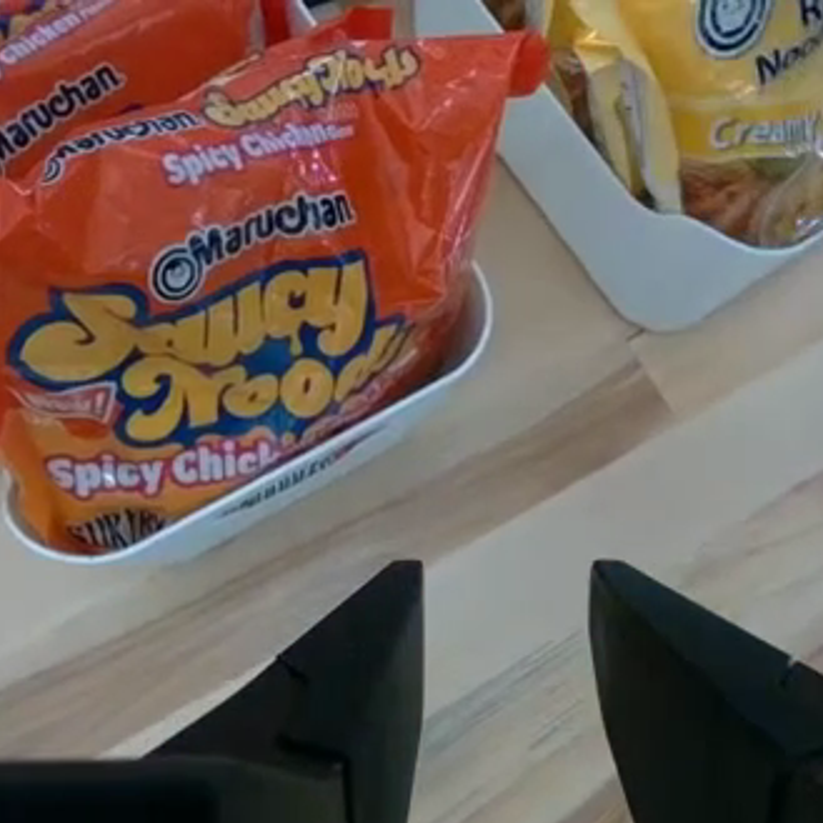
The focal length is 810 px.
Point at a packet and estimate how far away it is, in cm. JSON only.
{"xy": [166, 303], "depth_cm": 15.9}
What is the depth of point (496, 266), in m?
0.323
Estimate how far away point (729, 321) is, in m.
0.333
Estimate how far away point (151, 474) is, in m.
0.189
